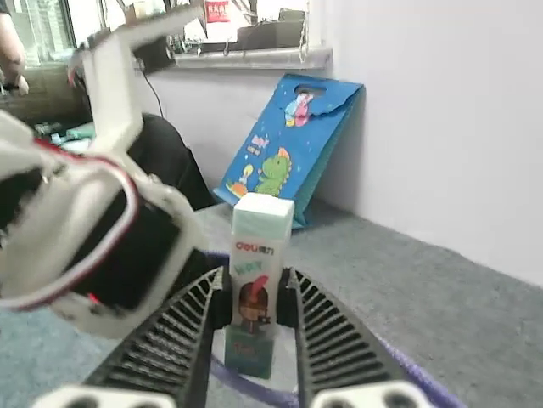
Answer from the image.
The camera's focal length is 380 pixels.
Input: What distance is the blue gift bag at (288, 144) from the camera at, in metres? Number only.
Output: 0.612
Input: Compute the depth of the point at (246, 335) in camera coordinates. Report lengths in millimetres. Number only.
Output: 129
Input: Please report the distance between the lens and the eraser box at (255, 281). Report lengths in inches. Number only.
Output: 4.8
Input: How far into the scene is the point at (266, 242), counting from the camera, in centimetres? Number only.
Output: 11.8
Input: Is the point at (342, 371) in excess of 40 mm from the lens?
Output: Yes
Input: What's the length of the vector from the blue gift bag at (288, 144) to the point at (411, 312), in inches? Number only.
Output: 12.6
